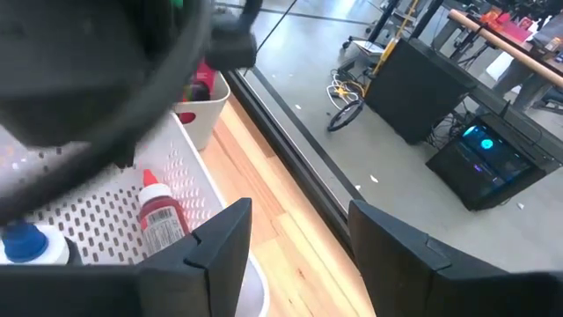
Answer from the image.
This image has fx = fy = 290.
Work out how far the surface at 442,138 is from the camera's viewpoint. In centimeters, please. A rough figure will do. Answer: about 233 cm
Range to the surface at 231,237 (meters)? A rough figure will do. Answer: about 0.08 m
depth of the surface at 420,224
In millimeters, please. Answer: about 1691 mm
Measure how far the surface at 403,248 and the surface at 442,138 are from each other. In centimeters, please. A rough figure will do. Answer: about 263 cm
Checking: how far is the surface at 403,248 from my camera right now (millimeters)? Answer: about 67 mm
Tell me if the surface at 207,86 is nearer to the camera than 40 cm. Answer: yes
